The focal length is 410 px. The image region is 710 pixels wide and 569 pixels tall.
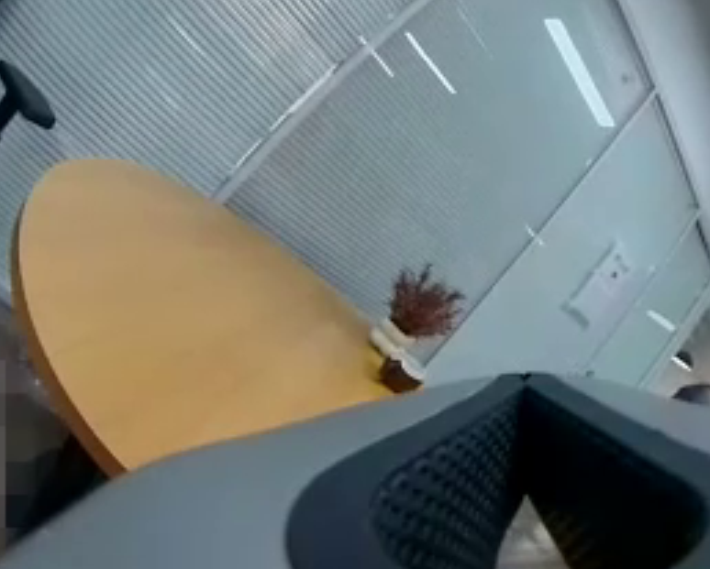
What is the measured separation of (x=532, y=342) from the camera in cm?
202.9

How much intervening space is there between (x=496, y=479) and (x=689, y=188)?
271.2cm

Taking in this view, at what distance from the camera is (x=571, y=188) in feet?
5.420

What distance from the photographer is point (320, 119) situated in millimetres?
1282

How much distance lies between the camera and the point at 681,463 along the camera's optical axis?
2.30 inches

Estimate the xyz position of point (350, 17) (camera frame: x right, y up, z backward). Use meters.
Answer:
(-0.064, 0.794, -1.143)

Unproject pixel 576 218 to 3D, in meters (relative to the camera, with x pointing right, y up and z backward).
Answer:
(1.014, 0.282, -1.741)

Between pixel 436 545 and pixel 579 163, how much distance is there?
187.6 cm

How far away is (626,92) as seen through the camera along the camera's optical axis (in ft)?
4.871

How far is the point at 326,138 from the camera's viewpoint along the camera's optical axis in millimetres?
1315

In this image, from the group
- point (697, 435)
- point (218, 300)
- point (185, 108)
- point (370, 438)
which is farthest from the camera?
point (185, 108)

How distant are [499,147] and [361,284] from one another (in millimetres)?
738

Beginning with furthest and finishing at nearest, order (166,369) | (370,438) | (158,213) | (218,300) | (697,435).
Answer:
1. (158,213)
2. (218,300)
3. (166,369)
4. (370,438)
5. (697,435)

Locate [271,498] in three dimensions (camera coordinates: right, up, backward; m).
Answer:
(-0.015, -0.036, -0.073)

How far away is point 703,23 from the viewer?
1.394 metres

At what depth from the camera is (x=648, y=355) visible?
2.507 meters

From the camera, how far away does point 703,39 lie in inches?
56.68

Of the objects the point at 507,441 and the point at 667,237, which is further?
the point at 667,237

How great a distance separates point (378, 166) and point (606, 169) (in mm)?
1132

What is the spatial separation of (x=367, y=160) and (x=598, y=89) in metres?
1.079

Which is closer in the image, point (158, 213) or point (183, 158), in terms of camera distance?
point (158, 213)

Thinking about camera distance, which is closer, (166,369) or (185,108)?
(166,369)

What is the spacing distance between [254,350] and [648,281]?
2393 mm
